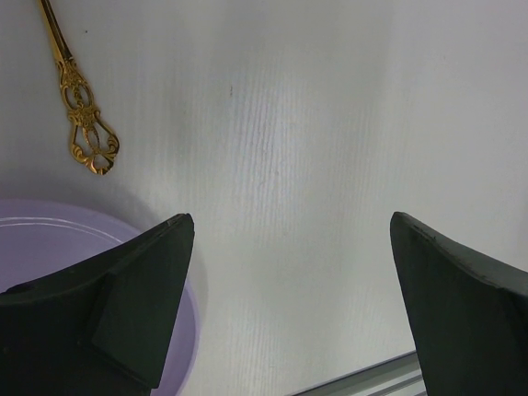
Input: Which side edge of the image, left or right, would the plate @ (x=44, y=250) reach first if pushed sideways along the shortest route out?
Output: left
Input: In the camera image, does the gold utensil @ (x=81, y=120) fail to be on the gripper's right?
Output: yes
